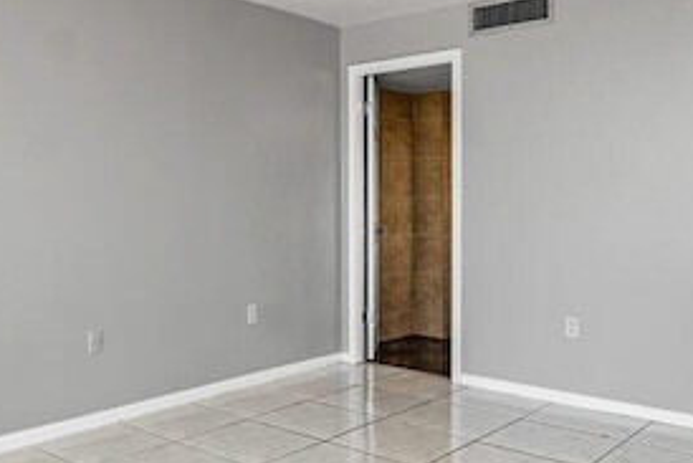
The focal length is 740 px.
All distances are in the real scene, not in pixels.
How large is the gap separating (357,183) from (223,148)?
131 cm

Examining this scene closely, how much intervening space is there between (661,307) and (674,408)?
1.84 ft

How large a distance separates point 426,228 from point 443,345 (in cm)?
106

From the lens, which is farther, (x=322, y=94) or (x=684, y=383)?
(x=322, y=94)

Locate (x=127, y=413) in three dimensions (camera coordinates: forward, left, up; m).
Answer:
(4.11, 1.27, -1.04)

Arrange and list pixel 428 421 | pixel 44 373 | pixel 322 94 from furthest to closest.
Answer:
pixel 322 94 → pixel 428 421 → pixel 44 373

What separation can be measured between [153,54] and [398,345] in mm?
3410

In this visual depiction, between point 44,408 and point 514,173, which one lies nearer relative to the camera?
point 44,408

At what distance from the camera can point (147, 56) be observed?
4.19 metres

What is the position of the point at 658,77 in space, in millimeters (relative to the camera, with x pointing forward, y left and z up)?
(4480, -1696, 870)

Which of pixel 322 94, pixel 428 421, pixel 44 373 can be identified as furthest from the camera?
pixel 322 94

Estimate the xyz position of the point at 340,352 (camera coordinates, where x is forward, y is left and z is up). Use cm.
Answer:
(576, 9, -92)

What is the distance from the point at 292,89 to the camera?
5254 millimetres

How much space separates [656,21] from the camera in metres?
4.48

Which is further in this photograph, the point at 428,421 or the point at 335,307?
the point at 335,307

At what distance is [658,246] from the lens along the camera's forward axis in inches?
178

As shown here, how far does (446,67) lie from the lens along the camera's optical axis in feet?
18.7

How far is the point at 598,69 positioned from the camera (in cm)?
466

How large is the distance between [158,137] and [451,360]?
2.80 meters

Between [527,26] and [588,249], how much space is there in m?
1.43

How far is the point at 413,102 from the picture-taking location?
22.5ft

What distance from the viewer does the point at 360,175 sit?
5694 millimetres

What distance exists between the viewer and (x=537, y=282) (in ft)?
16.2
